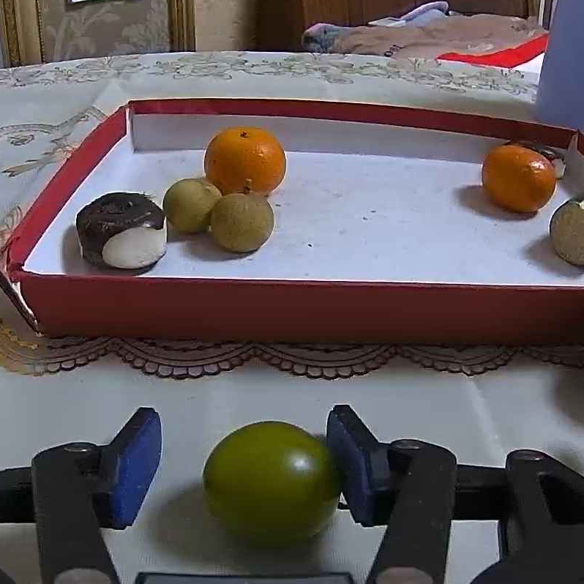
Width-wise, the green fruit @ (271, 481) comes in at 31 mm.
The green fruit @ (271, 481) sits 116 mm from the camera.
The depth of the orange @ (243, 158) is 274 mm.
